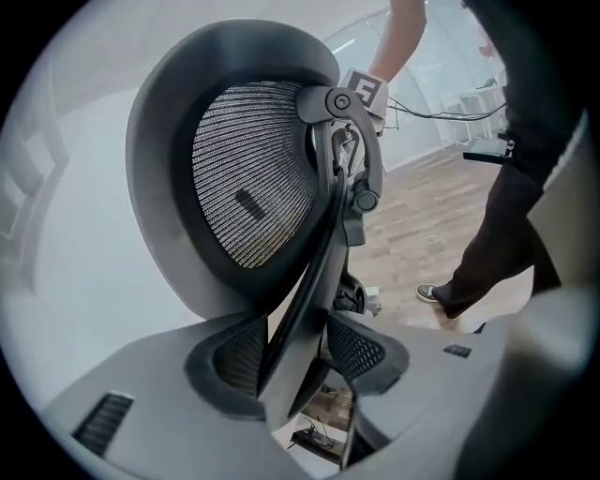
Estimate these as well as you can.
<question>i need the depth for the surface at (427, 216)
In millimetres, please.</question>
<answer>About 1094 millimetres</answer>
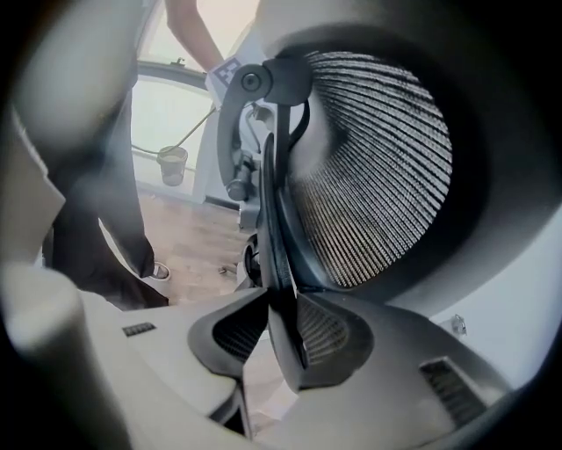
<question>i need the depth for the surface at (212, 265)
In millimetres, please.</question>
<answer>About 918 millimetres</answer>
